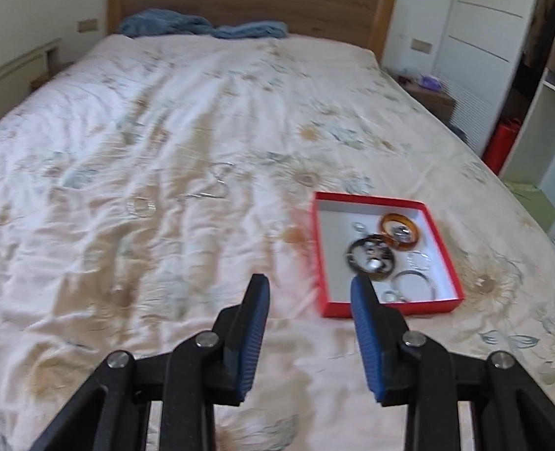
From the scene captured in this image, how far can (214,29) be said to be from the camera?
1350 millimetres

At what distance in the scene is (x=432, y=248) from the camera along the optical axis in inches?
17.92

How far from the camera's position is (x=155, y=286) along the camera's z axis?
1.222ft

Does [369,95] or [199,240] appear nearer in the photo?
[199,240]

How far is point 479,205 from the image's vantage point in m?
0.551

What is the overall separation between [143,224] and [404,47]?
2126 mm

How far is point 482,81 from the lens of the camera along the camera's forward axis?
137.6 centimetres

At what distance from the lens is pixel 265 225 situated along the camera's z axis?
0.475m

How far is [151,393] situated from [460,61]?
2.257 meters

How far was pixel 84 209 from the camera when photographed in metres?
0.434

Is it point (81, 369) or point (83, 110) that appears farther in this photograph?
point (83, 110)

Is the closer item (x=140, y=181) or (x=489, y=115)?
(x=140, y=181)

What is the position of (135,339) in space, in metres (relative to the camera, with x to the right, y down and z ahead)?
(-0.171, 0.136, 0.313)

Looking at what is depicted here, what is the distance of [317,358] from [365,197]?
0.280 m

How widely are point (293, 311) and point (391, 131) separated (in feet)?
2.123

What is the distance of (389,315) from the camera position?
0.090 metres

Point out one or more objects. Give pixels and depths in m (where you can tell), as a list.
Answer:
- dark bangle (372, 257)
- red box (444, 257): 0.420 m
- silver bracelet (140, 207)
- floral quilt (167, 118): 0.717 m
- thin silver chain (210, 195)
- amber bangle (401, 232)

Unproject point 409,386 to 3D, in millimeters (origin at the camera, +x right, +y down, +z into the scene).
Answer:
(32, 42, 64)
